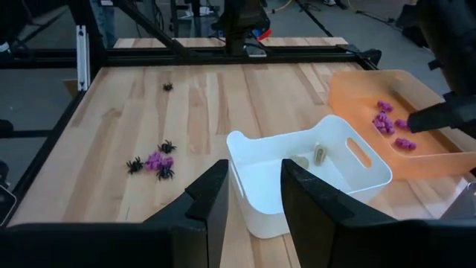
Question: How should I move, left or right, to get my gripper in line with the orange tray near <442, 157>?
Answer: right

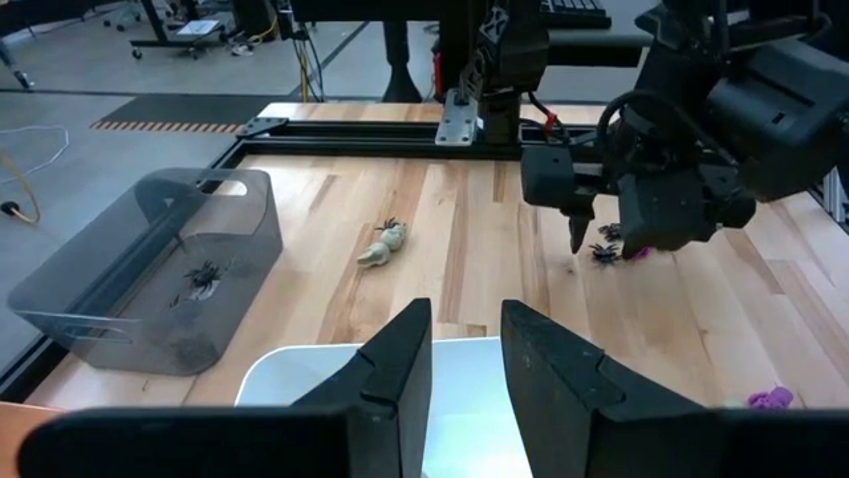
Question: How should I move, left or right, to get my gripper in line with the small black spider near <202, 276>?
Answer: left

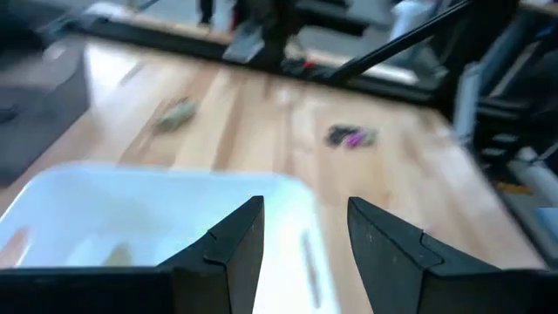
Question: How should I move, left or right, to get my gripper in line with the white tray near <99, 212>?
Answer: left

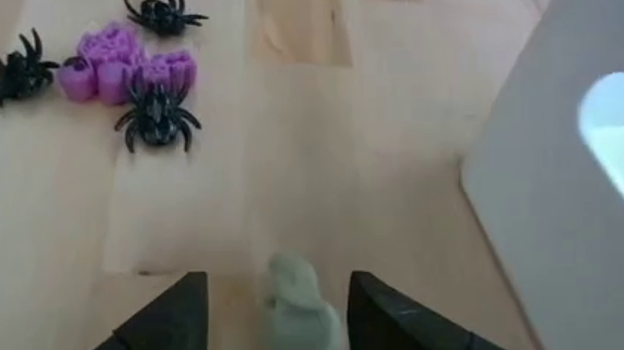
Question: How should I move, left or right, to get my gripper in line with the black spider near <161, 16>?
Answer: left

